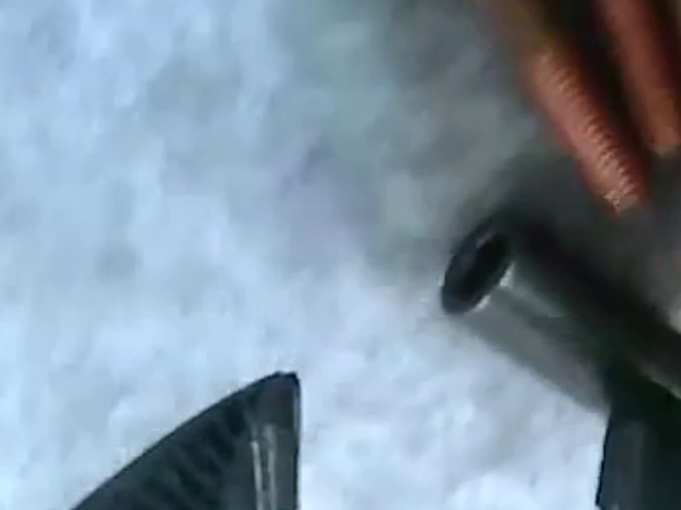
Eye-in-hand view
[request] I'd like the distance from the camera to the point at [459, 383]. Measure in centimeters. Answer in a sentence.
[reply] The camera is separated from the point at [459, 383] by 13.8 cm.
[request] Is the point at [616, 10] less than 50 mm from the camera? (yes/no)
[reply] no
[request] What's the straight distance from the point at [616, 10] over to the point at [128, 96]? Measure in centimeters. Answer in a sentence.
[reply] Measured in 3D, the distance from the point at [616, 10] to the point at [128, 96] is 6.4 cm.
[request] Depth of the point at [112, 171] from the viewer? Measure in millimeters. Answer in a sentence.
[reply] The camera is separated from the point at [112, 171] by 126 mm.
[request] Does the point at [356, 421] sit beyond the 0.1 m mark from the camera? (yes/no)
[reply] yes
